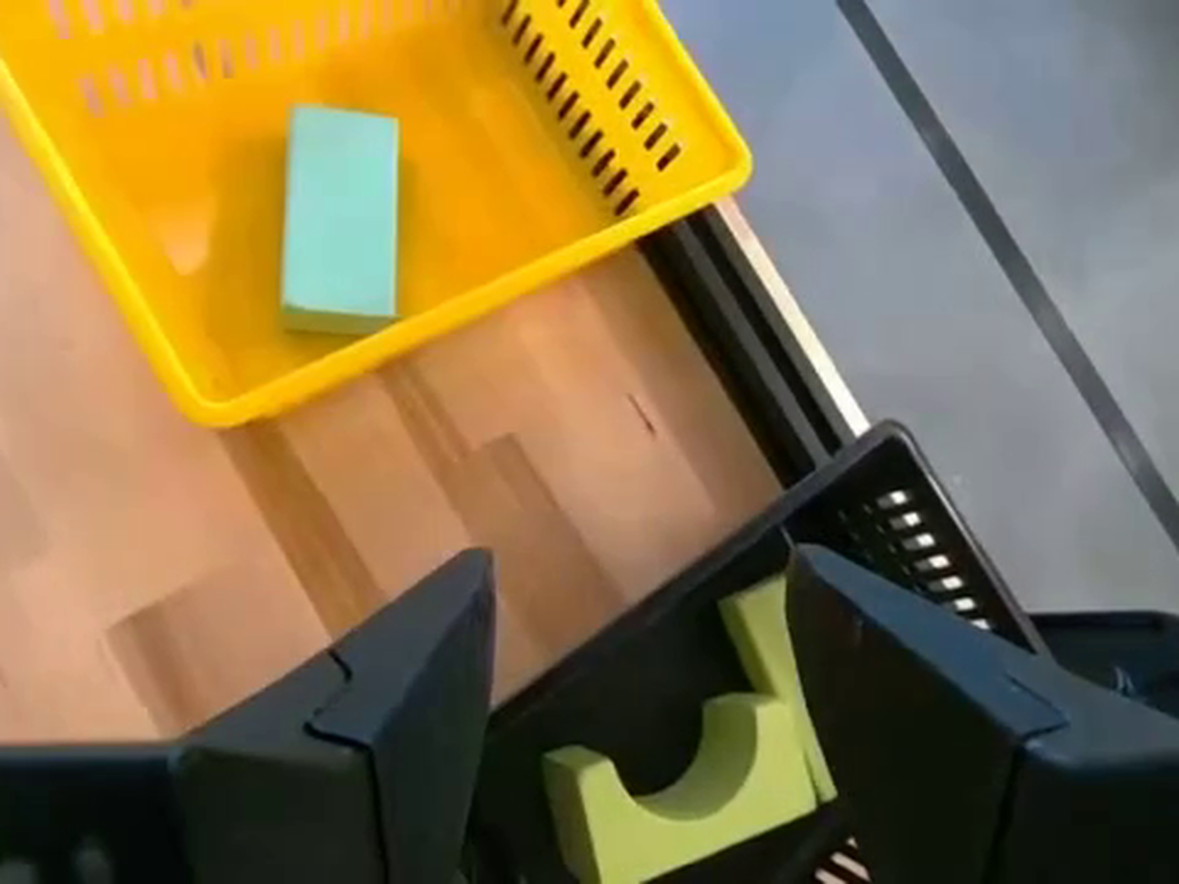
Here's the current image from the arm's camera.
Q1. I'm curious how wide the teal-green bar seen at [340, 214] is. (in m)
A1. 0.030 meters.

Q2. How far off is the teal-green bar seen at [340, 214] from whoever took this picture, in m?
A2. 0.212 meters.

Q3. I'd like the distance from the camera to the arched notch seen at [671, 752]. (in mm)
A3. 224 millimeters.

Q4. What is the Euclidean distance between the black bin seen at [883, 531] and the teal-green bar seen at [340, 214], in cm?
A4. 17.4 centimeters.

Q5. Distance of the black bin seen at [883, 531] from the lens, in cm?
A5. 22.7 centimeters.

